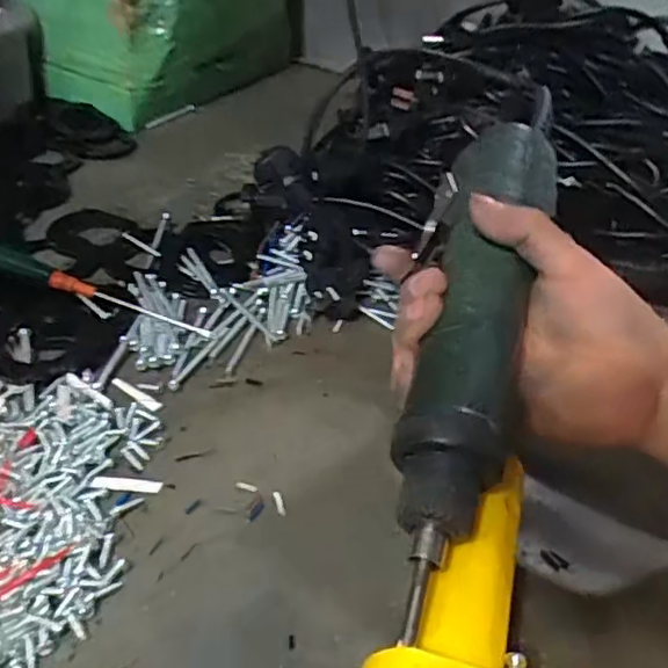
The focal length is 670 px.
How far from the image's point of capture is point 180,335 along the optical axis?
1.301ft

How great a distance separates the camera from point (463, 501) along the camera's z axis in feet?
0.794

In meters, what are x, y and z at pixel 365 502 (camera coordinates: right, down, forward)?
(0.015, 0.079, 0.316)

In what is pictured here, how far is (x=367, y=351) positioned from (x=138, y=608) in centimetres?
19.9

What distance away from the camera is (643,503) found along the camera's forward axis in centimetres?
32.3

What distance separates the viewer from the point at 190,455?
12.90 inches

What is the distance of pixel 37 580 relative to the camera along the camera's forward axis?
0.267 m

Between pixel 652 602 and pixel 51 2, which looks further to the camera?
pixel 51 2

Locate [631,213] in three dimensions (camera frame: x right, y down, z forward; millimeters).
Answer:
(237, -96, 538)

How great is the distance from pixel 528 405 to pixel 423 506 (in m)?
0.074

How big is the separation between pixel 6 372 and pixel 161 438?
97 millimetres

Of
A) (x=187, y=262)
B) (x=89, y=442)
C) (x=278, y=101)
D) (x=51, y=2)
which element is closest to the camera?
(x=89, y=442)

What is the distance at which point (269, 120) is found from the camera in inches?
35.52

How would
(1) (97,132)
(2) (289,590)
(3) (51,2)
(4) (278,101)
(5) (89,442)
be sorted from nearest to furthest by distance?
(2) (289,590)
(5) (89,442)
(1) (97,132)
(3) (51,2)
(4) (278,101)

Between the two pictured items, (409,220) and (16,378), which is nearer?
(16,378)

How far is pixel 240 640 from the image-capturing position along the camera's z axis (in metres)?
0.258

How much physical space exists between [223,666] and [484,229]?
0.658 ft

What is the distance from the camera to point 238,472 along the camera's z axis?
32.1cm

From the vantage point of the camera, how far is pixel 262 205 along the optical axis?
0.491m

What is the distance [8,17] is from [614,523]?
71.2 centimetres

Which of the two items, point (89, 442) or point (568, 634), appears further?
point (89, 442)

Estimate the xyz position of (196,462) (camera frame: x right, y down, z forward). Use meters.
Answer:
(-0.066, 0.062, 0.325)

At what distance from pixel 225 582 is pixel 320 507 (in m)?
0.056
